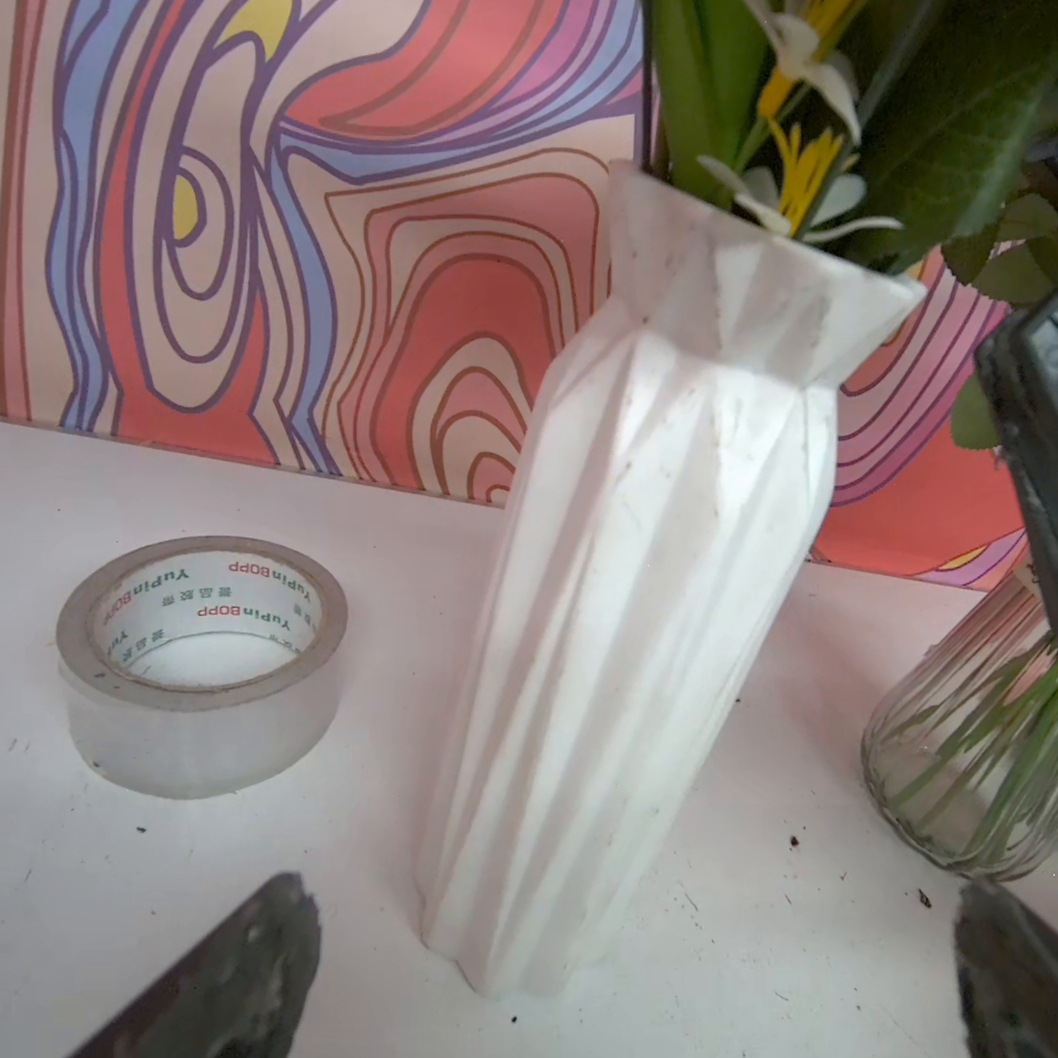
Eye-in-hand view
- Tell me how wide the tall white faceted vase near [674, 481] is. Answer in centimeters. Use a full sentence.
- For the tall white faceted vase near [674, 481], the width is 7 centimetres.
- Compute the depth of the tall white faceted vase near [674, 481] in camera coordinates. Answer in centimeters. Use a full sentence.
- The tall white faceted vase near [674, 481] sits 14 centimetres from the camera.
